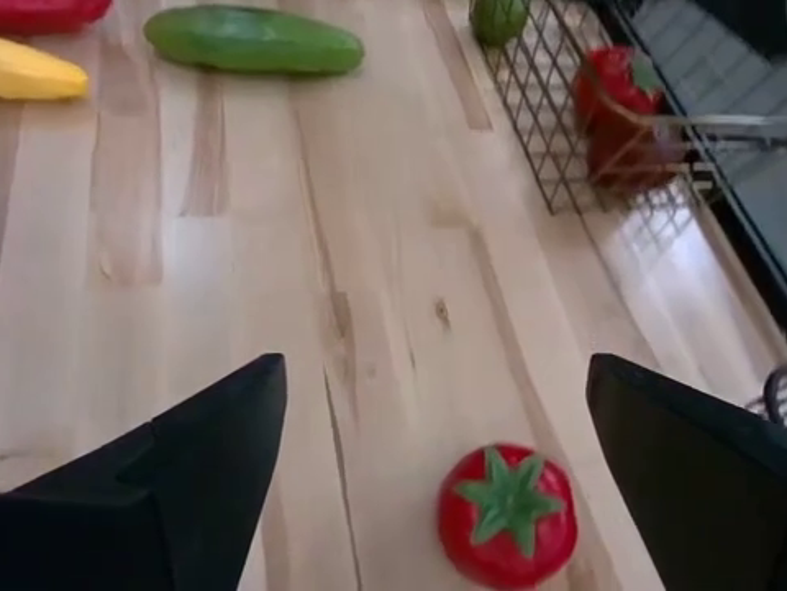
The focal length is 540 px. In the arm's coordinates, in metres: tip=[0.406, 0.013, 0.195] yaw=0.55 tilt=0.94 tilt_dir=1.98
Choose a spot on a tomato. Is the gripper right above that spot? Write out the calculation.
Tomato: pixel (507, 503)
Going straight down, the gripper lands at: (347, 531)
Offset right in the image ~ 0.066 m
Offset up in the image ~ 0.006 m
Image right, in the arm's axes = (cos(yaw), sin(yaw)) = (cos(0.55), sin(0.55)) = (0.853, 0.523)
Image up, in the arm's axes = (-sin(yaw), cos(yaw)) = (-0.523, 0.853)
Move = offset right * image right + offset up * image up = 0.066 * (0.853, 0.523) + 0.006 * (-0.523, 0.853) = (0.053, 0.040) m
Goal = tip + move = (0.406, 0.013) + (0.053, 0.040) = (0.459, 0.053) m
Distance to move = sqrt(0.053**2 + 0.040**2) = 0.066 m
Lined up (within 0.02 m)? 0.066 >= 0.02, so no
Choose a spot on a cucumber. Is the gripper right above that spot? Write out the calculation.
Cucumber: pixel (248, 40)
Going straight down, the gripper lands at: (347, 531)
Offset right in the image ~ -0.097 m
Offset up in the image ~ 0.327 m
Image right, in the arm's axes = (cos(yaw), sin(yaw)) = (cos(0.55), sin(0.55)) = (0.853, 0.523)
Image up, in the arm's axes = (-sin(yaw), cos(yaw)) = (-0.523, 0.853)
Move = offset right * image right + offset up * image up = -0.097 * (0.853, 0.523) + 0.327 * (-0.523, 0.853) = (-0.254, 0.228) m
Goal = tip + move = (0.406, 0.013) + (-0.254, 0.228) = (0.152, 0.241) m
Distance to move = sqrt((-0.254)**2 + 0.228**2) = 0.341 m
Lined up (within 0.02 m)? 0.341 >= 0.02, so no
